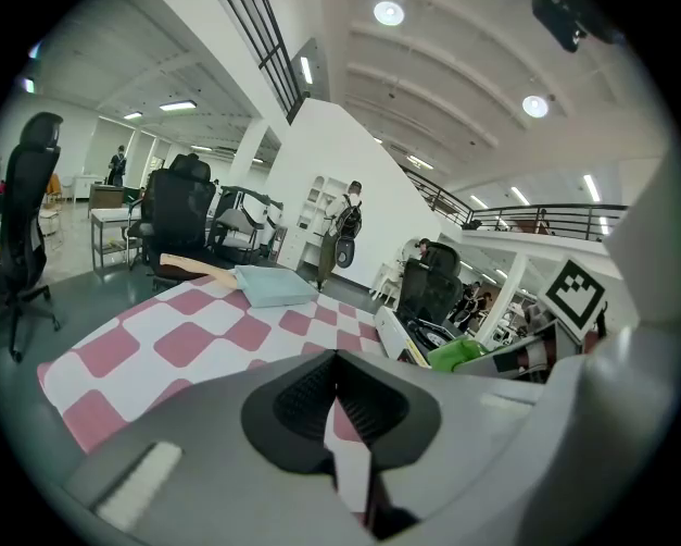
Question: Checking: how far is pixel <279, 249> from my camera right now? A rough figure will do.
Answer: 2.8 m

Question: Checking: how far is pixel <353, 343> from my camera right now? A rough figure will do.
Answer: 0.4 m

Question: Checking: how far is pixel <332, 264> from my camera right now? A rough figure will do.
Answer: 2.5 m

Question: Checking: how far is pixel <456, 216> from my camera right now? A rough figure will do.
Answer: 4.7 m

Question: Checking: how far is pixel <266, 160> from my camera right now? A rough figure will do.
Answer: 4.3 m

